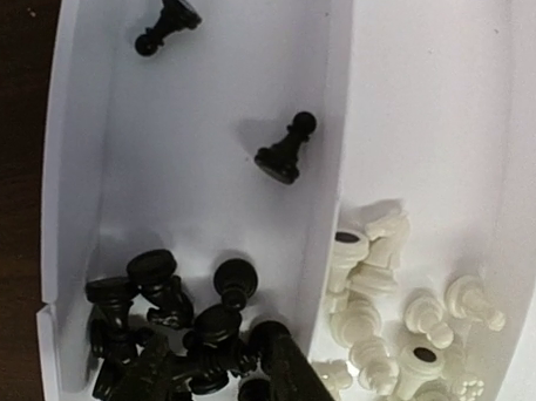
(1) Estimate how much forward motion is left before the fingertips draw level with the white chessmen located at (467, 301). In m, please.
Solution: 0.024
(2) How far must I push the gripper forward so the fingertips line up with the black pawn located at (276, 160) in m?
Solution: 0.050
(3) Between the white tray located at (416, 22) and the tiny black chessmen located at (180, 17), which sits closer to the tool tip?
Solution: tiny black chessmen
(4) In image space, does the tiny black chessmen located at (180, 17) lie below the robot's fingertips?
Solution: no
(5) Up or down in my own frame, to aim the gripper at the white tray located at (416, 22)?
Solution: up
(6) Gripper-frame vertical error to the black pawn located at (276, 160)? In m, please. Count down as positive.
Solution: -0.031
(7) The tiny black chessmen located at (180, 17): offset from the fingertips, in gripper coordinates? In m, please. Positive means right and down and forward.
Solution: [-0.015, -0.074, 0.070]
